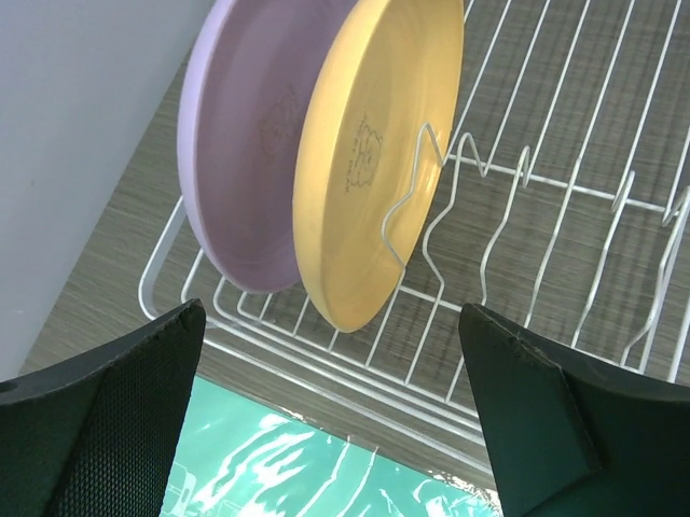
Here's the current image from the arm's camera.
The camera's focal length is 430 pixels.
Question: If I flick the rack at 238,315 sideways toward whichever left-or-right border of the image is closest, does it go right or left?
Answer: left

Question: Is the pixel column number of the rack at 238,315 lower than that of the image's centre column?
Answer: yes

